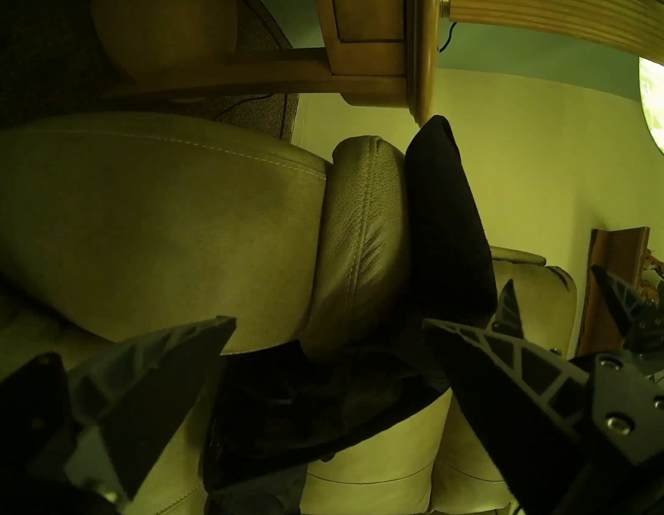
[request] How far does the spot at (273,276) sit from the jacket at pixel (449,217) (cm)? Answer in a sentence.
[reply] My estimate is 12.2 centimetres.
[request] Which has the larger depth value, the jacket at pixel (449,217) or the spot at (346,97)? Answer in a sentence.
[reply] The spot at (346,97) is deeper.
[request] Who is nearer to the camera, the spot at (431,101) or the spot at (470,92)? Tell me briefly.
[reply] Closer: the spot at (431,101)
